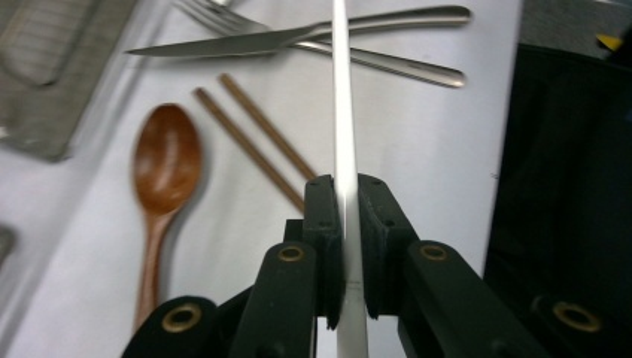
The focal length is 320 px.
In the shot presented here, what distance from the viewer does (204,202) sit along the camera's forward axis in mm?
195

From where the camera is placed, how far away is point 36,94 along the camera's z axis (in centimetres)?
17.1

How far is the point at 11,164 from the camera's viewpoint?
0.656ft

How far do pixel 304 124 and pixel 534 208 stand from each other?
0.186 meters

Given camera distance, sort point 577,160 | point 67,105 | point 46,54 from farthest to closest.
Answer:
point 577,160
point 67,105
point 46,54

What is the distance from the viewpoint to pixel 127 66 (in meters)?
0.218

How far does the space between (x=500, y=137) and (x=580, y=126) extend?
0.100m

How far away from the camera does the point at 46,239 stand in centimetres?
18.9

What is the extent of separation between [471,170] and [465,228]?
0.037 meters

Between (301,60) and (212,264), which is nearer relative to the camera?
(212,264)

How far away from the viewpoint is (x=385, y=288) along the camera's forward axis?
0.254 feet

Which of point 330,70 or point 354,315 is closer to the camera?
point 354,315

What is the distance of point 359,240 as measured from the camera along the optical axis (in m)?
0.093

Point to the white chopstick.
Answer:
[343,149]

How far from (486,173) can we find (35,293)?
0.274m

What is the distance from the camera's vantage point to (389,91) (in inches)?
8.41

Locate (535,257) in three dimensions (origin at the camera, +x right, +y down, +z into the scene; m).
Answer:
(0.162, 0.057, 0.237)

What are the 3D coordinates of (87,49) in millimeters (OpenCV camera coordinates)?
(-139, -78, 194)
